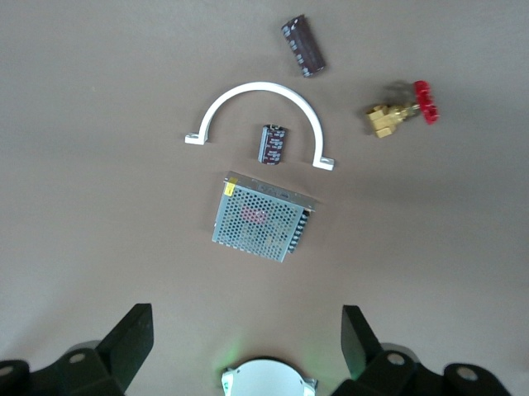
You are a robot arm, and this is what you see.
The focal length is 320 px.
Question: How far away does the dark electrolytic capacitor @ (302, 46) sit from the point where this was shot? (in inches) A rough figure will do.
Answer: 14 in from the camera.

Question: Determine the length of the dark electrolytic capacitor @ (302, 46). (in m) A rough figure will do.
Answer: Probably 0.06 m.

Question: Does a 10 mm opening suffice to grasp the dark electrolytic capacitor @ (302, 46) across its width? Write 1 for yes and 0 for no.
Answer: 0

